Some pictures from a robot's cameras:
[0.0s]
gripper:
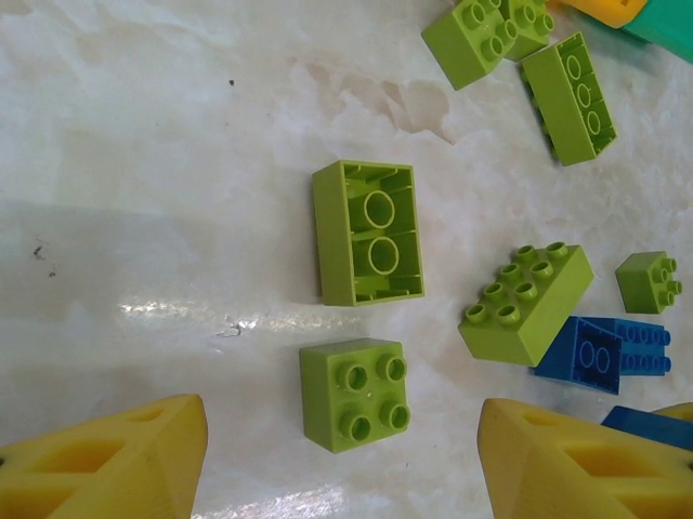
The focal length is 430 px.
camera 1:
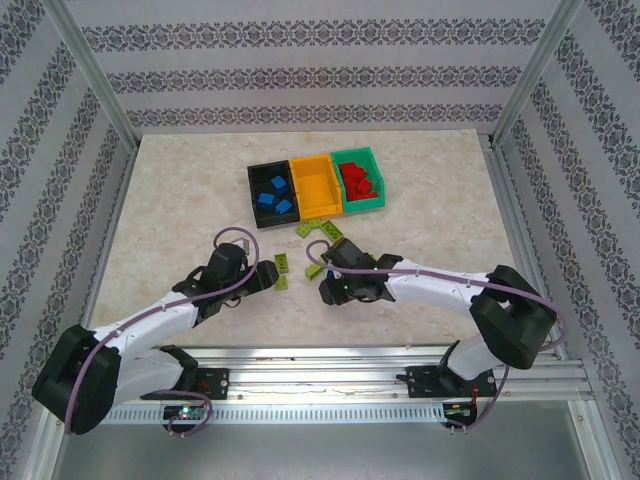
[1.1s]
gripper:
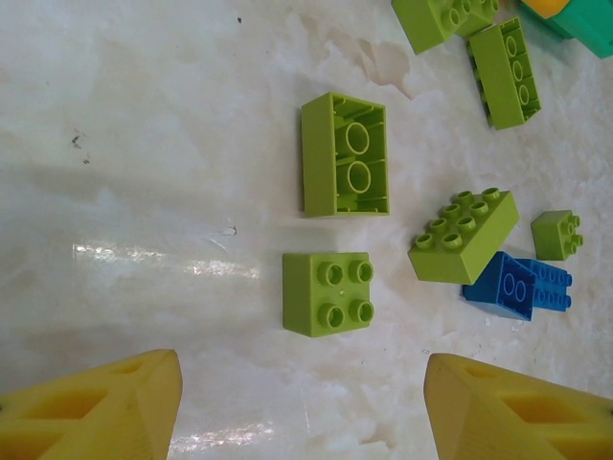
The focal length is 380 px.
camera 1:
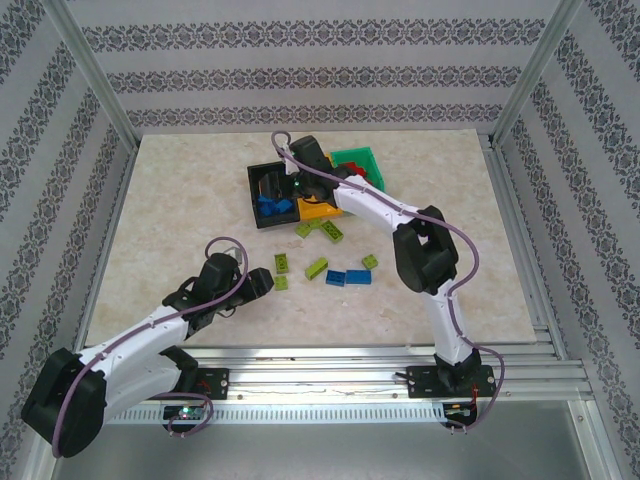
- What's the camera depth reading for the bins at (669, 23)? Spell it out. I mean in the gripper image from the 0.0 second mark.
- twenty-six centimetres
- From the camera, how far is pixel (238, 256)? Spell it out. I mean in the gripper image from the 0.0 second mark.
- fourteen centimetres
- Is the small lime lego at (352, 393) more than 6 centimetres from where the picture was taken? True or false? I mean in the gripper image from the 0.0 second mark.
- true
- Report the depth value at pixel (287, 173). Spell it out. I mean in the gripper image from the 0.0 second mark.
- fifteen centimetres
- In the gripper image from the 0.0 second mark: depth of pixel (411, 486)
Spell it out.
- seventeen centimetres
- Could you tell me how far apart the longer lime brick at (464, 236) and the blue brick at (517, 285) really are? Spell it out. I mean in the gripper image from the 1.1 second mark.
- eight centimetres
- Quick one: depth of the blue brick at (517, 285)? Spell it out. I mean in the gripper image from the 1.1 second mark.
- twenty-four centimetres
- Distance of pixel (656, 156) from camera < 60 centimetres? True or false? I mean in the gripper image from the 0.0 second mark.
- true
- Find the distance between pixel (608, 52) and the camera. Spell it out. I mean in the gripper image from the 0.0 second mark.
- thirty centimetres
